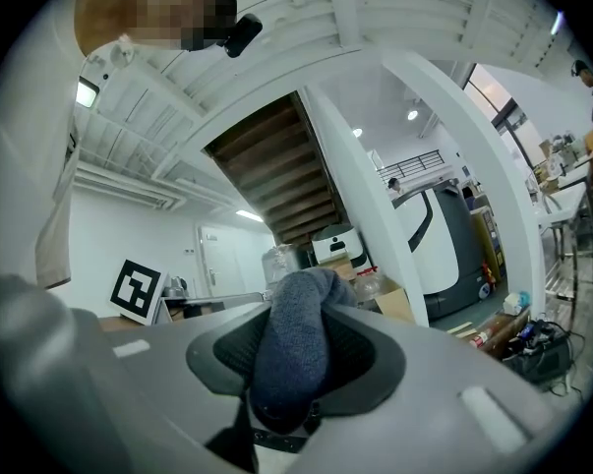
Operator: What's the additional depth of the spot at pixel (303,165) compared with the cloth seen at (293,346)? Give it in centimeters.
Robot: Roughly 187 centimeters.
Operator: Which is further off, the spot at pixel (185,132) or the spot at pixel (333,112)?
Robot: The spot at pixel (185,132).
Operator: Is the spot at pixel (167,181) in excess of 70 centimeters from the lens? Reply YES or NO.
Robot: YES.
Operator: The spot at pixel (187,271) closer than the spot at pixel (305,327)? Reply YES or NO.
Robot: NO.
